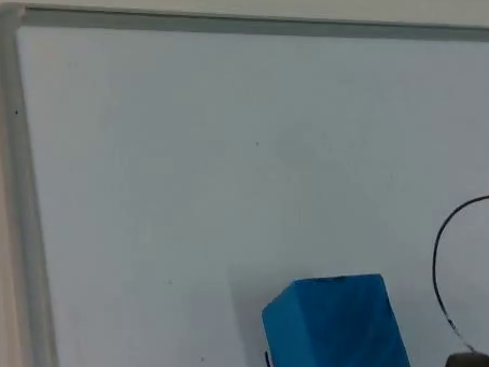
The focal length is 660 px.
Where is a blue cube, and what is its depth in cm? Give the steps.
Position in the image: (334, 337)
Opposite edges: (270, 348), (396, 319)
Size in the image = sqrt((396 - 270)^2 + (348 - 319)^2) = 129 px
Physical size ≈ 6.6 cm
Distance = focal length * physical size / size in the image = 660 * 6.6 / 129 = 33.8 cm
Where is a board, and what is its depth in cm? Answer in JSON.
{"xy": [201, 160], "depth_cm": 40.3}
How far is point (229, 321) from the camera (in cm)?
35.8
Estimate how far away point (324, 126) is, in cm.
44.7
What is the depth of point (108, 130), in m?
0.394
